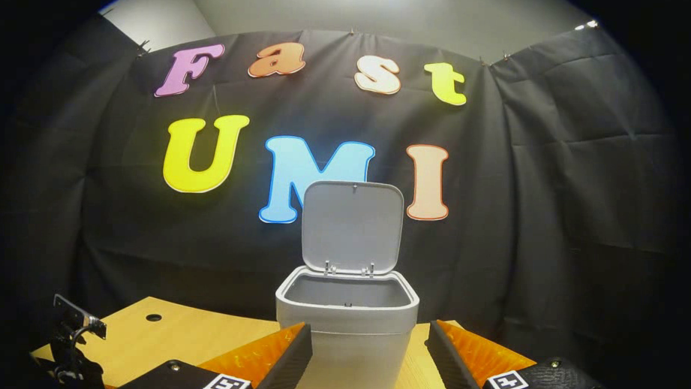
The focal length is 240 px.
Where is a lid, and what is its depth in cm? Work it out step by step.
Pixel: (351, 230)
Endpoints: (302, 224), (401, 231)
Apparent span = √((401 − 302)² + (231 − 224)²) = 99 px
Real span ≈ 19.7 cm
Depth = focal length × real span / apparent span = 240 × 19.7 / 99 = 47.8 cm
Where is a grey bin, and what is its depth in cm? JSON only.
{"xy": [344, 294], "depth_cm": 47.3}
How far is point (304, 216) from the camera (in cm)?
43.8
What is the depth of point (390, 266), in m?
0.492
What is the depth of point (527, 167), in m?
0.792
